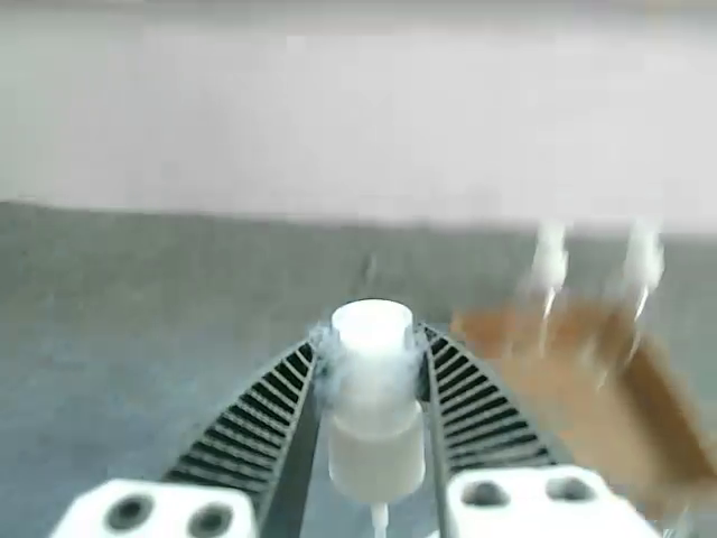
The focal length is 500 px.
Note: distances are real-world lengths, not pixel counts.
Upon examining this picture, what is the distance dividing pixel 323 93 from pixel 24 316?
34.7 cm

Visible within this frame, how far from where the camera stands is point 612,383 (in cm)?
41.0

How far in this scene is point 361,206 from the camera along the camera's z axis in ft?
1.84

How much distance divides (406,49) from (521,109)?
0.406 ft

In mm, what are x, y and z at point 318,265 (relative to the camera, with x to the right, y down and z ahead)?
(-40, -4, 511)

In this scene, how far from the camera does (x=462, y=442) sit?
0.09 metres

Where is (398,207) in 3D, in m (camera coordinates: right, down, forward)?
(0.044, -0.068, 0.558)

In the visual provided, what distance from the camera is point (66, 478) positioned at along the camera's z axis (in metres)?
0.36

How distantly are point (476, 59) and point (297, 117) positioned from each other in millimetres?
175

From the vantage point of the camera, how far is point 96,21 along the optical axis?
44.6 cm

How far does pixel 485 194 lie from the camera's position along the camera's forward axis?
54.2 cm

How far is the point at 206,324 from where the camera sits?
460 millimetres

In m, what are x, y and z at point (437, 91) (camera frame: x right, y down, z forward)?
(0.074, -0.166, 0.472)

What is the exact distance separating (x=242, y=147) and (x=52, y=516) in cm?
35.4

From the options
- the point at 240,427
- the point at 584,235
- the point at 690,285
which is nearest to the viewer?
the point at 240,427

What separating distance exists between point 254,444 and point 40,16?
508 millimetres

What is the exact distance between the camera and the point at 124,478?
36.3 centimetres

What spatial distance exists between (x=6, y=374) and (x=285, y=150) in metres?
0.32

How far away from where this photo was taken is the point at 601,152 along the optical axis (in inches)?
19.85

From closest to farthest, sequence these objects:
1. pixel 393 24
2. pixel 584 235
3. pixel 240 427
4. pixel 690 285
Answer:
pixel 240 427, pixel 393 24, pixel 690 285, pixel 584 235

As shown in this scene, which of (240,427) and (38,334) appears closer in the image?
(240,427)

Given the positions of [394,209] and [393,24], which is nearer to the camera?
[393,24]

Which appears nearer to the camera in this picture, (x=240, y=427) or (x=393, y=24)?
(x=240, y=427)
